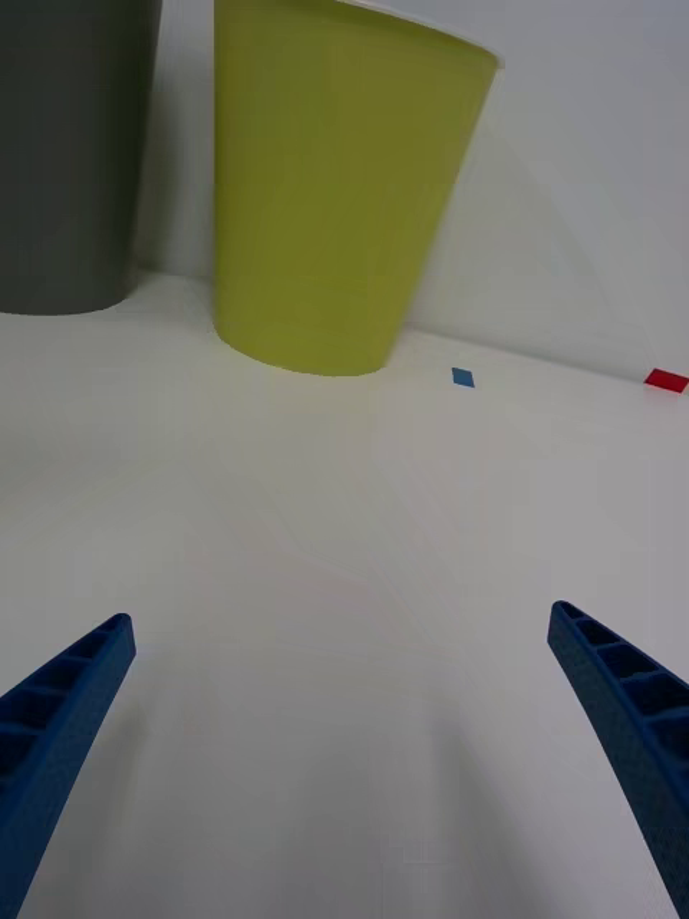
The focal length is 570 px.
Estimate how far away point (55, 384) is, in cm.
35.0
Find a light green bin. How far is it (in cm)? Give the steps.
Location: (336, 164)
Opposite edges: (356, 7), (356, 374)
Span in the image = 374 − 7 = 367 px
Physical span ≈ 23.5 cm
Distance from the camera = focal length × physical span / span in the image = 570 × 23.5 / 367 = 36.5 cm
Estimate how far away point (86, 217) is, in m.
0.410
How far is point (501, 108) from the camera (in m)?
0.488
